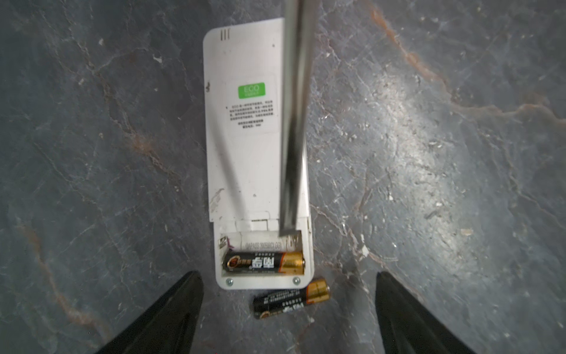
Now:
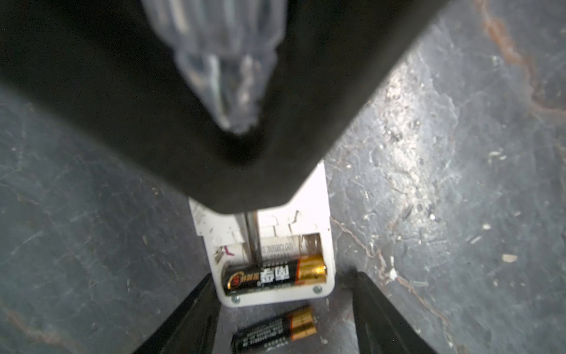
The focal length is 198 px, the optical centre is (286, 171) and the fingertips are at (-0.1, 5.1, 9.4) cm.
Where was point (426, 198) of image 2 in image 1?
[383, 182]
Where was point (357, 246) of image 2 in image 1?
[331, 226]
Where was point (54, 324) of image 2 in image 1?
[90, 305]
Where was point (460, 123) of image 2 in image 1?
[399, 122]
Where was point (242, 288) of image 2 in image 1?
[238, 268]
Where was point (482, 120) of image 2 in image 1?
[416, 119]
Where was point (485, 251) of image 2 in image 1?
[443, 226]
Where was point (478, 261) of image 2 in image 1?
[439, 236]
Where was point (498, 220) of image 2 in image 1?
[448, 198]
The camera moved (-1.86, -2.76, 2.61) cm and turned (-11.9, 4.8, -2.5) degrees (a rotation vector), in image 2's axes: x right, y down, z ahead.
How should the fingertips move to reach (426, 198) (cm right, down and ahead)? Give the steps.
Same point in image 1: (383, 182)
Lens distortion: small
With the camera's turn undone = (383, 182) rotated by (11.9, -4.8, 2.5) degrees = (364, 145)
Disparity in x = 364 − 426 = -62 px
Pixels from centre = 364 − 286 = 78 px
Depth = (focal length × move right − pixels from centre × move ahead) / disparity = (198 × (-1.86) − 78 × 2.61) / (-62) = (-368.28 − 203.58) / (-62) = -571.86 / (-62) = 9.2 cm
Right of the camera = (x − centre x) × depth / focal length = (426 − 286) × 9.2 / 198 = 6.5 cm
Down from the camera = (y − centre y) × depth / focal length = (198 − 171) × 9.2 / 198 = 1.3 cm
Offset = (right, down, depth) − fingertips = (6.5, 1.3, 9.2) − (-0.1, 5.1, 9.4) = (6.6, -3.8, -0.2) cm
Is that point where the fingertips would close? no
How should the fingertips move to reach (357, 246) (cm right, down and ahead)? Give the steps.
Same point in image 1: (331, 226)
Lens distortion: small
With the camera's turn undone = (331, 226) rotated by (11.9, -4.8, 2.5) degrees = (311, 184)
Disparity in y = 184 − 246 = -62 px
Pixels from centre = 184 − 171 = 13 px
Depth = (focal length × move down − pixels from centre × move ahead) / disparity = (198 × (-2.76) − 13 × 2.61) / (-62) = (-546.48 − 33.93) / (-62) = -580.41 / (-62) = 9.4 cm
Right of the camera ≈ 3.3 cm
Down from the camera ≈ 3.3 cm
Offset = (right, down, depth) − fingertips = (3.3, 3.3, 9.4) − (-0.1, 5.1, 9.4) = (3.4, -1.8, 0.0) cm
Is that point where the fingertips would close? maybe
